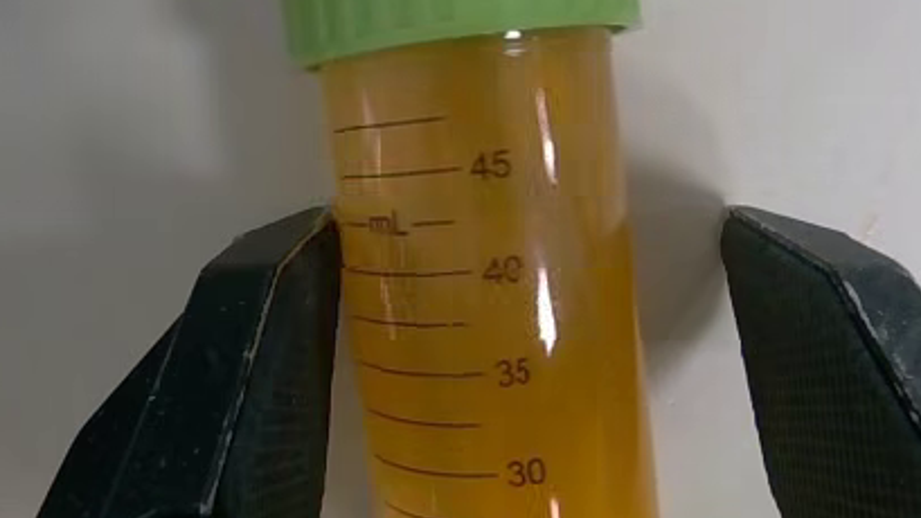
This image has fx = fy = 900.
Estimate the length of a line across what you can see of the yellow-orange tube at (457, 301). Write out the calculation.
Real size ≈ 3.2 cm
Opposite edges: (344, 307), (636, 292)
Size in the image = sqrt((636 - 344)^2 + (307 - 292)^2) = 292 px
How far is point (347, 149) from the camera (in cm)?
9.4
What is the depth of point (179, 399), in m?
0.07
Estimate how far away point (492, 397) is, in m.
0.09
